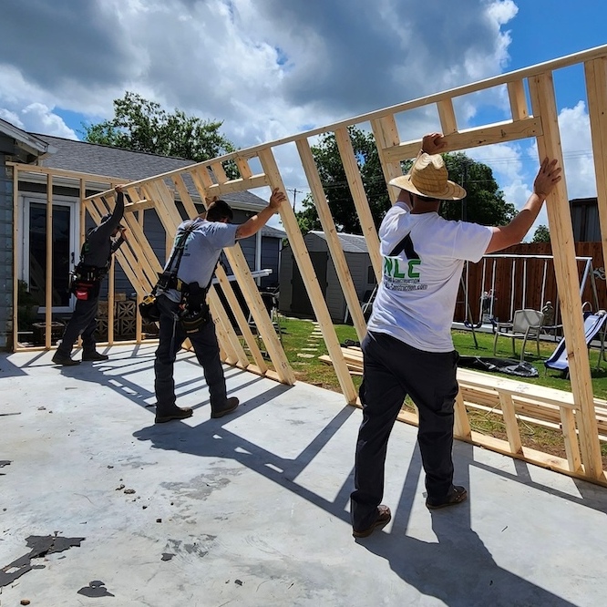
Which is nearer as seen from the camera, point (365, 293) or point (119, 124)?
point (365, 293)

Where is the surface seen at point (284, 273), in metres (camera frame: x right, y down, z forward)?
(-0.53, -0.83, 14.24)

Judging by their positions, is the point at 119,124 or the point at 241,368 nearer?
the point at 241,368

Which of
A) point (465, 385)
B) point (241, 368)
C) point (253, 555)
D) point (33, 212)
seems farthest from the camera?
point (33, 212)

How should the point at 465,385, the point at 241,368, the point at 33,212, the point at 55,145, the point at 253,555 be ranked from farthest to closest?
1. the point at 55,145
2. the point at 33,212
3. the point at 241,368
4. the point at 465,385
5. the point at 253,555

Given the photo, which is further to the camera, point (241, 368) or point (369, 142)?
point (369, 142)

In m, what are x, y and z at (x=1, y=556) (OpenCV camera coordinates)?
(-1.23, 1.03, 2.06)

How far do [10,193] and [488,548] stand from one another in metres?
6.28

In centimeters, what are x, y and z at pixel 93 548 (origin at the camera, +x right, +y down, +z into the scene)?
(-89, 104, 215)

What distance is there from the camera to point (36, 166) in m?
6.17

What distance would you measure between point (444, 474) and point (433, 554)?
420mm

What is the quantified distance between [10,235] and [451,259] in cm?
581

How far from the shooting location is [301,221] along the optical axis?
26938mm

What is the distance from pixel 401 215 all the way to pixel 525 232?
0.53 m

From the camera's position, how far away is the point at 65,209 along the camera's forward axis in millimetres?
8766

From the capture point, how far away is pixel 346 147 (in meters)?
3.36

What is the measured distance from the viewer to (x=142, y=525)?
235 cm

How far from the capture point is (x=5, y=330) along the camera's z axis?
6270 millimetres

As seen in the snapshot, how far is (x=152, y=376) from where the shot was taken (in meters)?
5.28

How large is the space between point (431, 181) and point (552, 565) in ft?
5.56

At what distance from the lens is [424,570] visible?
2.06m

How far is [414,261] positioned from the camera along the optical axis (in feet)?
7.20

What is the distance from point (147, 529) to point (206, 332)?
67.4 inches
